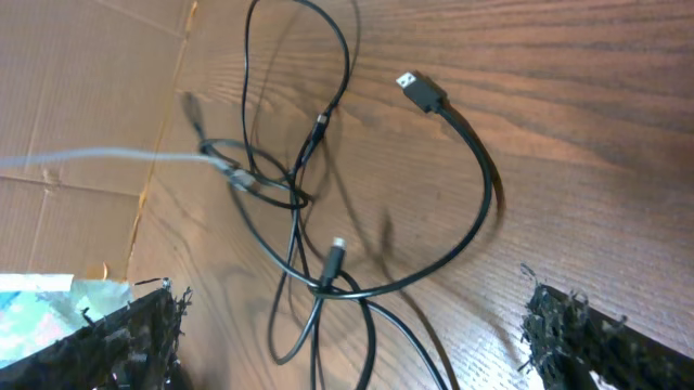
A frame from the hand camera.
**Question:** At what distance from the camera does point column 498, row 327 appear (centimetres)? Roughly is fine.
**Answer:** 19

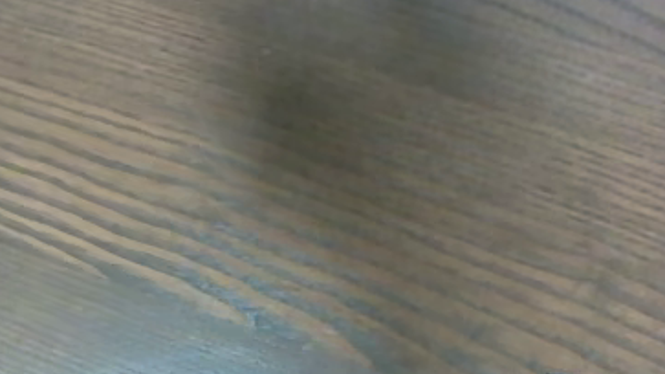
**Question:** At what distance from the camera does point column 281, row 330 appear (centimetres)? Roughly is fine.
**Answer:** 28

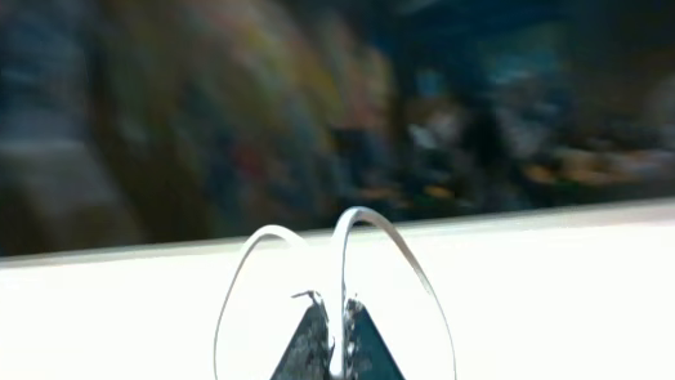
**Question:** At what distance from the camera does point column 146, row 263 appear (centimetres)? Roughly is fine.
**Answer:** 64

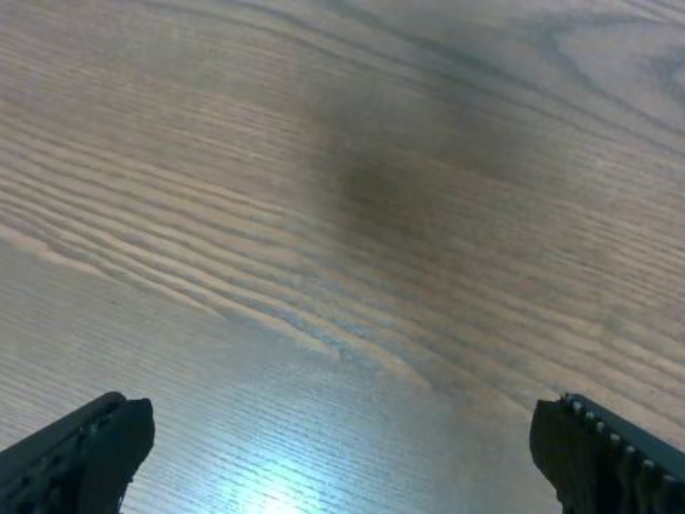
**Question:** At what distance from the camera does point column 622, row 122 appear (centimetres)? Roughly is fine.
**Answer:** 31

